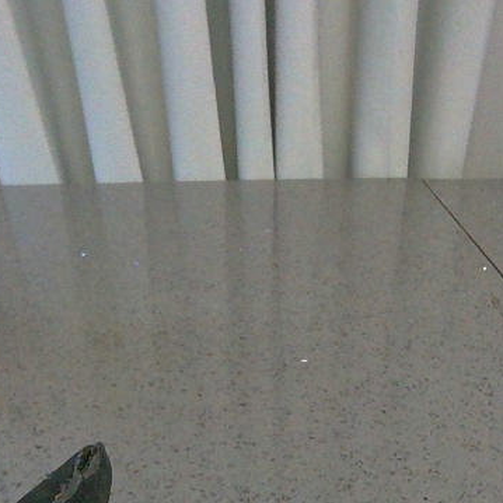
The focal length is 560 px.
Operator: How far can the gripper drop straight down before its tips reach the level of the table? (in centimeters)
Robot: 12.3 cm
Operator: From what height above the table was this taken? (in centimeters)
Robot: 19.3 cm
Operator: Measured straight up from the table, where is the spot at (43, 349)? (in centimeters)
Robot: 0.0 cm
